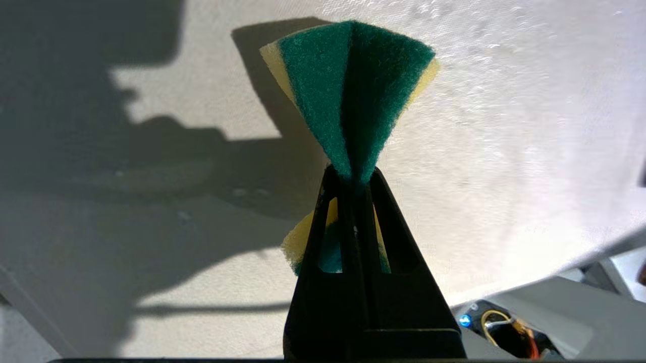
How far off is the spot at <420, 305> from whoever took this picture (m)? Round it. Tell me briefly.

It's about 0.07 m away.

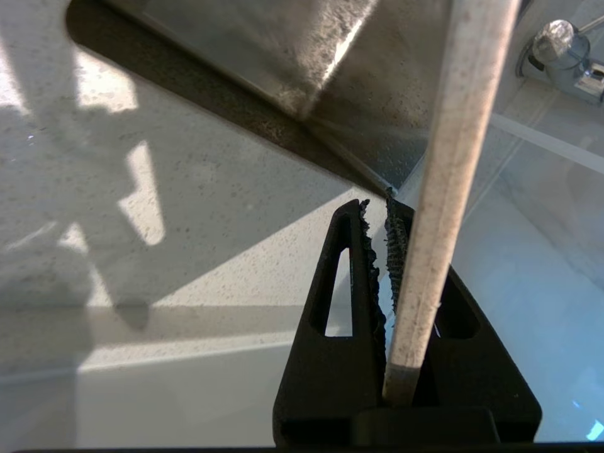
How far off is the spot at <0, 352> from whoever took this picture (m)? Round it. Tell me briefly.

It's about 0.23 m away.

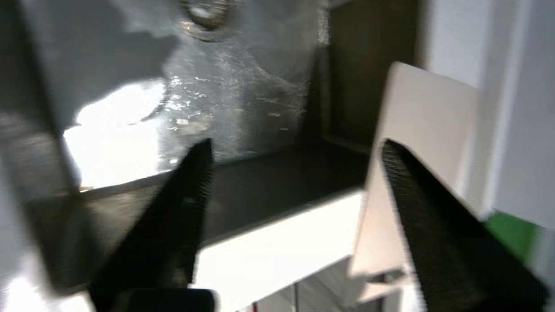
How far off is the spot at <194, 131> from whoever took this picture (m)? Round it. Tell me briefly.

It's about 0.49 m away.

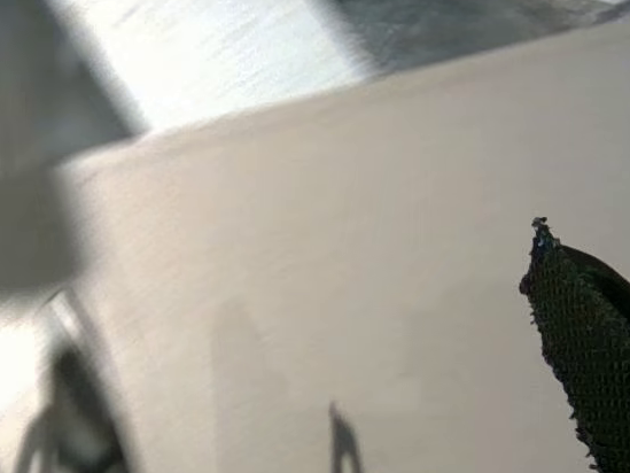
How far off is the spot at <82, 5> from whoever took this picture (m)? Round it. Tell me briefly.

It's about 0.29 m away.

